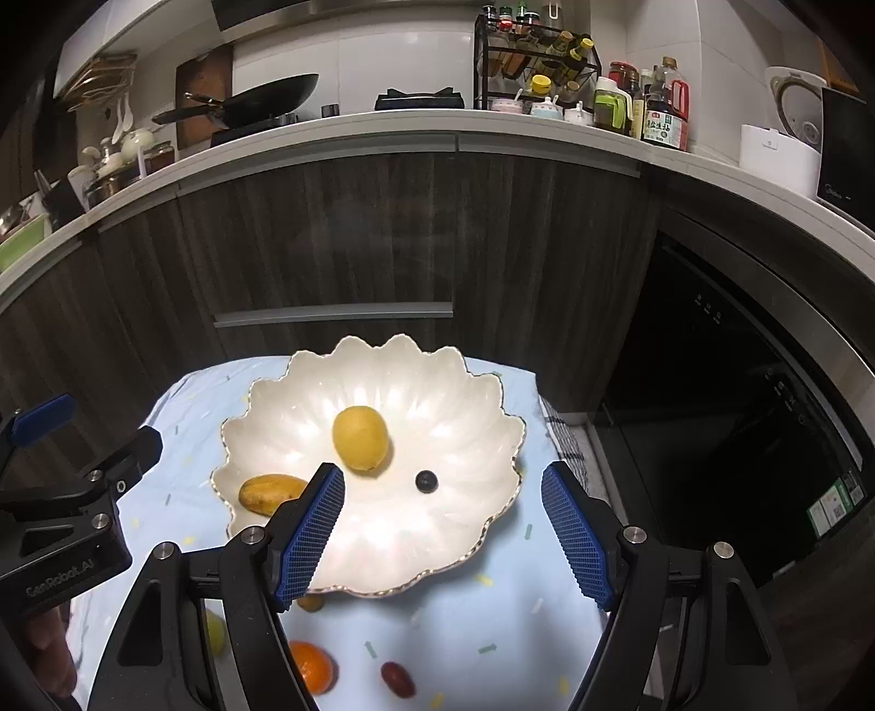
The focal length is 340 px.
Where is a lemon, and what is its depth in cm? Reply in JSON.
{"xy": [360, 433], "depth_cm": 30.3}
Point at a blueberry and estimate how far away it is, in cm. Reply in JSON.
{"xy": [426, 482], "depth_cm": 30.1}
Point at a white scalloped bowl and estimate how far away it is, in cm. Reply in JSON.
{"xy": [396, 534], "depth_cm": 27.1}
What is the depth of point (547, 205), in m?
0.545
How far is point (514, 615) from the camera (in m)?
0.216
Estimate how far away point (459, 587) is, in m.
0.238
